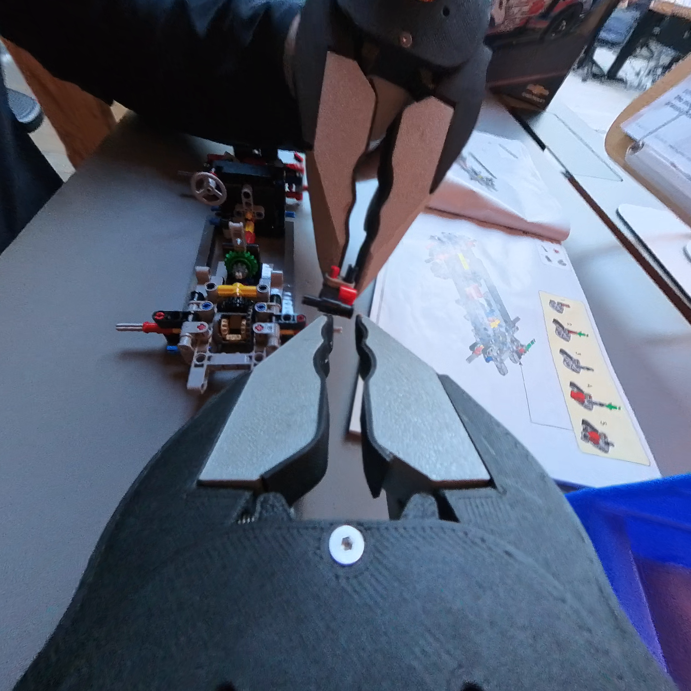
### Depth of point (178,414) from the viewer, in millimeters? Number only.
163

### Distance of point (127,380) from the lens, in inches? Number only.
6.7

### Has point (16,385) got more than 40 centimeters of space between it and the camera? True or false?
false

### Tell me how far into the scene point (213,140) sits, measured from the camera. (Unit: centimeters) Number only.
29.4

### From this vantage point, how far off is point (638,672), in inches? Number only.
1.6

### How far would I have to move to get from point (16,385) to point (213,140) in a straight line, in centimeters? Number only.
27.1

